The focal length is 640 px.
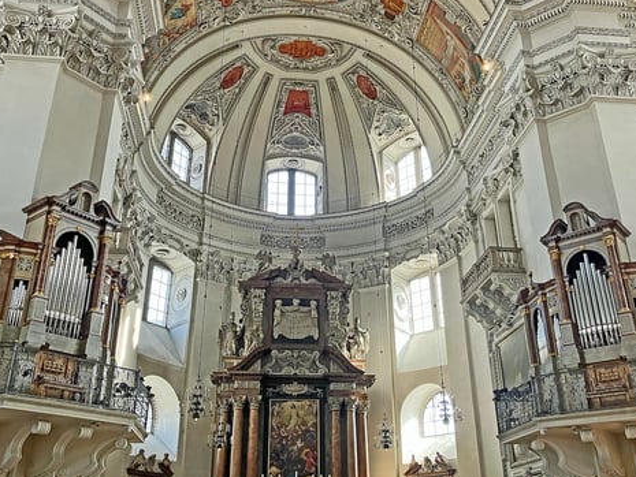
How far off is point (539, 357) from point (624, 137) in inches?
149

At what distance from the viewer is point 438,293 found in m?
17.8

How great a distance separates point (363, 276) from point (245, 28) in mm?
7724

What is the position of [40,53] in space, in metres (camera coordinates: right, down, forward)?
(-4.33, -2.88, 9.84)

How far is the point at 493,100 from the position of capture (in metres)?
13.0

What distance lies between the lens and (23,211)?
8.58m

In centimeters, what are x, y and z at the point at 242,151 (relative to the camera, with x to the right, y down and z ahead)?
(-234, -272, 1968)

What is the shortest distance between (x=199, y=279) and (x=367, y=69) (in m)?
7.94

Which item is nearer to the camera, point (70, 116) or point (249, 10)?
point (70, 116)

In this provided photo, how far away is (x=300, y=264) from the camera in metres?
17.4

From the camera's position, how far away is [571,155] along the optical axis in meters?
10.2

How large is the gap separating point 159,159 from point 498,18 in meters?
8.93

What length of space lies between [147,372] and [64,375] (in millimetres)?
7644

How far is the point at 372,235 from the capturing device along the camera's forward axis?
19031 mm

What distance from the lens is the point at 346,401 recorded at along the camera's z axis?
15469mm

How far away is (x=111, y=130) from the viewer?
33.8 ft

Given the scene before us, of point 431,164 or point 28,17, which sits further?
point 431,164

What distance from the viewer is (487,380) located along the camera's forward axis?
1408 cm

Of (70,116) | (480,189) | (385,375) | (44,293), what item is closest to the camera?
(44,293)

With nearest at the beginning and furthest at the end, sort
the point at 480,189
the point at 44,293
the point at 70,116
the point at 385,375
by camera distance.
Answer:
the point at 44,293, the point at 70,116, the point at 480,189, the point at 385,375

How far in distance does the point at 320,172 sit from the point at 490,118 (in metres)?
8.04

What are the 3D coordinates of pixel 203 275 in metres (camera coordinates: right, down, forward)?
(-3.17, 1.02, 17.66)

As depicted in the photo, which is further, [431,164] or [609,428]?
[431,164]
